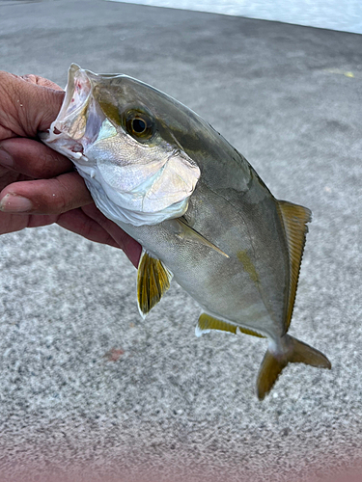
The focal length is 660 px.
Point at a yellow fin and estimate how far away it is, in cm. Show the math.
Location: (293, 246)
Edges: (287, 328), (294, 204)
Size in the image = sqrt((294 - 287)^2 + (328 - 204)^2) = 124 px
Real size ≈ 9.5 cm
Distance = focal length * real size / size in the image = 660 * 9.5 / 124 = 50.6 cm
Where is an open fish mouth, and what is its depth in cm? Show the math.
Location: (76, 118)
Edges: (70, 158), (82, 69)
Size in the image = sqrt((82 - 70)^2 + (158 - 69)^2) = 90 px
Real size ≈ 5.5 cm
Distance = focal length * real size / size in the image = 660 * 5.5 / 90 = 40.3 cm
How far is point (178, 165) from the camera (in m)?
0.428
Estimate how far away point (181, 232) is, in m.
0.445
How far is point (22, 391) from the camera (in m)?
0.589
